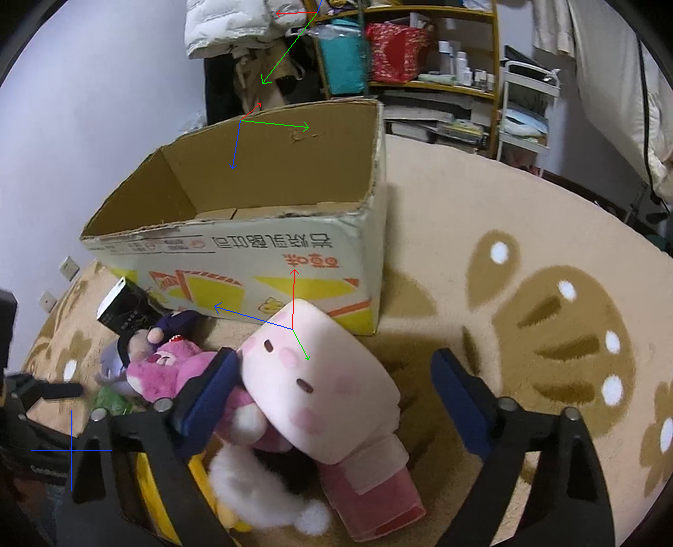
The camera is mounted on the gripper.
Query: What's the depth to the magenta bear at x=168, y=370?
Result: 117 mm.
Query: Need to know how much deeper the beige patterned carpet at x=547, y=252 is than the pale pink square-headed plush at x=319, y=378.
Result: 92 mm.
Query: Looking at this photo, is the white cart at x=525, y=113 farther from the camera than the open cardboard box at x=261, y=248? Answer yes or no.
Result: Yes.
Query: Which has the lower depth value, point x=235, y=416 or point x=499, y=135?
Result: Point x=235, y=416.
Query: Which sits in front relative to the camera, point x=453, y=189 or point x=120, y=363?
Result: Point x=120, y=363.
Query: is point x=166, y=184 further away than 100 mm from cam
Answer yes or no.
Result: Yes.
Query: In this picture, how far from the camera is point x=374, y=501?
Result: 99 mm.
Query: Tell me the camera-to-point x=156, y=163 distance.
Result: 219 mm.
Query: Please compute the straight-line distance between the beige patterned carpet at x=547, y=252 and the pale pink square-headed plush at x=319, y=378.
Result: 243 mm.
